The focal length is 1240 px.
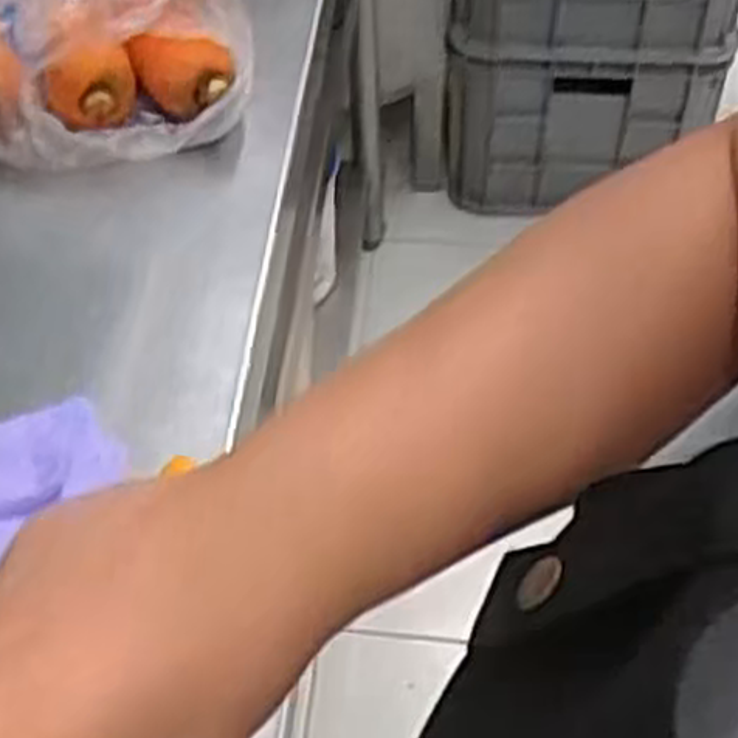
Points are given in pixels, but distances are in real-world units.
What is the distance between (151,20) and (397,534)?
39.5cm

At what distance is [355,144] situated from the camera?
1.576 meters

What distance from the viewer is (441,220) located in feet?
5.703

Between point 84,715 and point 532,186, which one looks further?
point 532,186

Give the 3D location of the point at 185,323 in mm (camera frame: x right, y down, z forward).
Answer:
(-96, -24, 640)

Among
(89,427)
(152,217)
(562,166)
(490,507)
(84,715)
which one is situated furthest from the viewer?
(562,166)

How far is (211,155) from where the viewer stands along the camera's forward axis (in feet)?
2.259

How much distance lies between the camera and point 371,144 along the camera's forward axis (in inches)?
62.77

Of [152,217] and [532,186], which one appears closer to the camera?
[152,217]

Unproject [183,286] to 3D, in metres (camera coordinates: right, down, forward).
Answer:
(-0.099, -0.045, 0.654)

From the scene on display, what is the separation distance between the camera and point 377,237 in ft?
5.541

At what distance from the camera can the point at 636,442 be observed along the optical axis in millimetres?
363

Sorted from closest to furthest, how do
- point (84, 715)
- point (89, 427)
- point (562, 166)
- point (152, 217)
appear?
point (84, 715) → point (89, 427) → point (152, 217) → point (562, 166)

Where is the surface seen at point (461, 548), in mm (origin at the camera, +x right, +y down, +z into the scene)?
(26, 51, 354)

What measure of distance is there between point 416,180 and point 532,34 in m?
0.265

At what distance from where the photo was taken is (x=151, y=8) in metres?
0.637

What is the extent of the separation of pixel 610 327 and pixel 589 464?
40 millimetres

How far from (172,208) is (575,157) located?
3.680 ft

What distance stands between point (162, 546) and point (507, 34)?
4.243 feet

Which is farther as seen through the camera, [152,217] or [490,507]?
[152,217]

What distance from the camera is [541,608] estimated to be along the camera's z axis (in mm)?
286

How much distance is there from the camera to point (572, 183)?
175.0 cm

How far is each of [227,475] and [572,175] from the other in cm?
147.9
